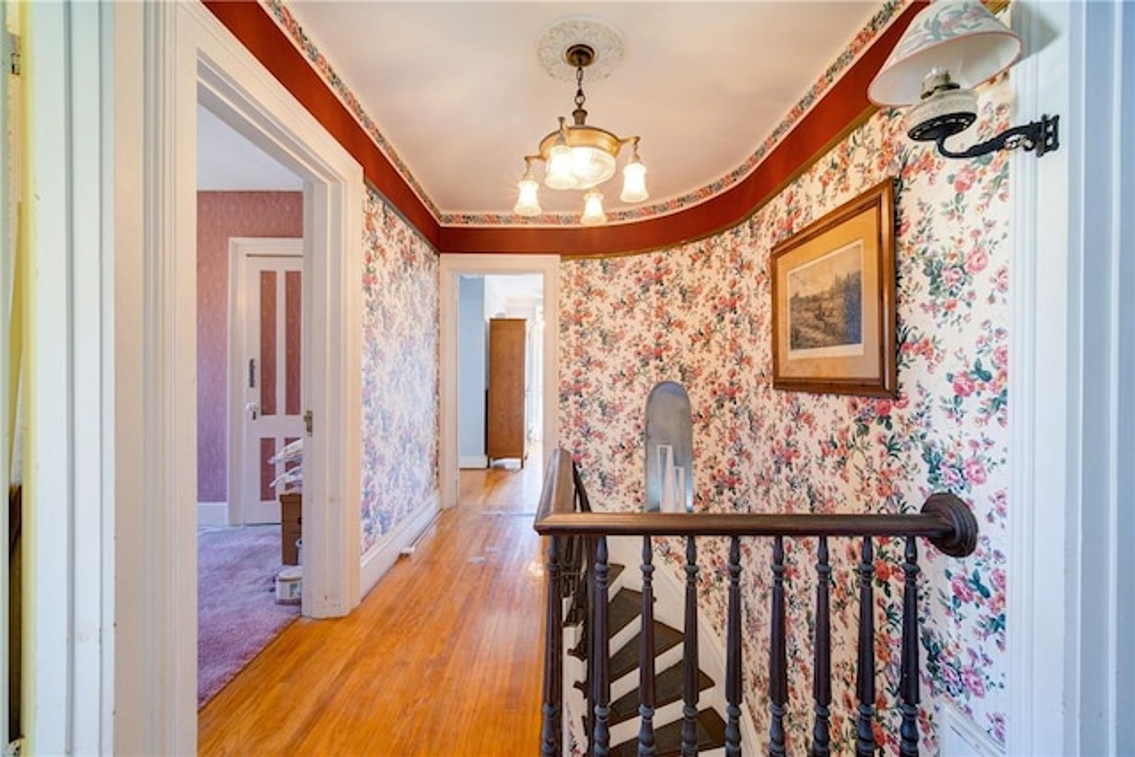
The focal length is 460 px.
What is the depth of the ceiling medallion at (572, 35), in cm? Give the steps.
Edge pixels: (537, 49), (624, 49)
Physical size ~ 32.6 cm
Apparent size = 624 - 537 = 87 px
Depth = focal length * physical size / apparent size = 460 * 32.6 / 87 = 172.4 cm
